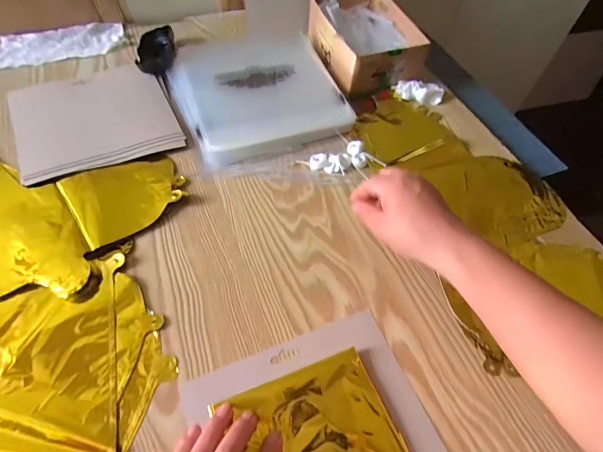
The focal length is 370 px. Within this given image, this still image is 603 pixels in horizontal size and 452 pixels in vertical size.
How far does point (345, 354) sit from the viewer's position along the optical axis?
342mm

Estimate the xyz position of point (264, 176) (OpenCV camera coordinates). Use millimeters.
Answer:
(-47, -63, 474)

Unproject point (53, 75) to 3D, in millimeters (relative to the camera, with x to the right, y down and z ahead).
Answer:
(-391, -237, 583)

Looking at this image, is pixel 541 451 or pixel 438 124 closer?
pixel 541 451

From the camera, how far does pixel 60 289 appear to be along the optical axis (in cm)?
36.4

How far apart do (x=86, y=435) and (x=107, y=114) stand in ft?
1.361

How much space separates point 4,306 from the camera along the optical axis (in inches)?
14.30

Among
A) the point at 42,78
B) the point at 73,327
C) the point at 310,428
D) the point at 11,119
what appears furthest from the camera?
the point at 42,78

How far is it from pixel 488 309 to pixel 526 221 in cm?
21.7

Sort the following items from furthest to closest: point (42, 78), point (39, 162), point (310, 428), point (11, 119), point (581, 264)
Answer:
point (42, 78), point (11, 119), point (39, 162), point (581, 264), point (310, 428)

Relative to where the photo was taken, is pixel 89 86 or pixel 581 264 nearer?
pixel 581 264

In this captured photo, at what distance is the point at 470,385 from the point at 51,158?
21.51 inches

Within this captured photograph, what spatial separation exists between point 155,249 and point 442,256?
297 mm

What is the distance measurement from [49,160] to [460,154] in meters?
0.551

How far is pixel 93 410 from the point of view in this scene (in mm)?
314

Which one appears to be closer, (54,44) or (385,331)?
(385,331)

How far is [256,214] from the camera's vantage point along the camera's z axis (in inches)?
17.42

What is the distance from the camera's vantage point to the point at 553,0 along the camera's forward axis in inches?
49.65

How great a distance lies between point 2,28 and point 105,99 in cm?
26.8

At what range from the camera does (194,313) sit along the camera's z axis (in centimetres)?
37.0

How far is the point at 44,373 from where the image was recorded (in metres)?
0.326

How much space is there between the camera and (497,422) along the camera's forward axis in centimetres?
32.6

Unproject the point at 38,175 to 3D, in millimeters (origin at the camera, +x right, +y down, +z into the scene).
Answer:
(-323, -63, 456)
